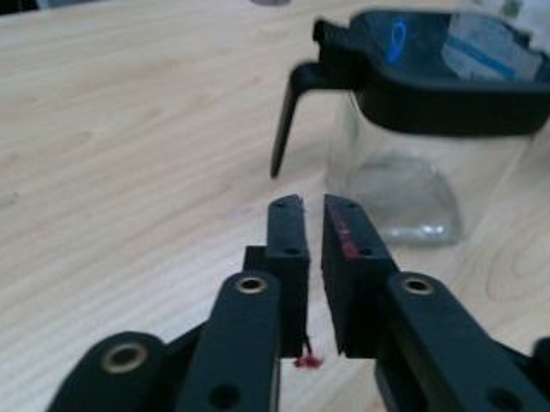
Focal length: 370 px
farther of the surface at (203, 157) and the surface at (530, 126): the surface at (203, 157)
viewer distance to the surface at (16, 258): 0.170 m
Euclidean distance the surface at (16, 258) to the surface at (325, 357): 0.146 m
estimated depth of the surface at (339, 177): 0.180 m
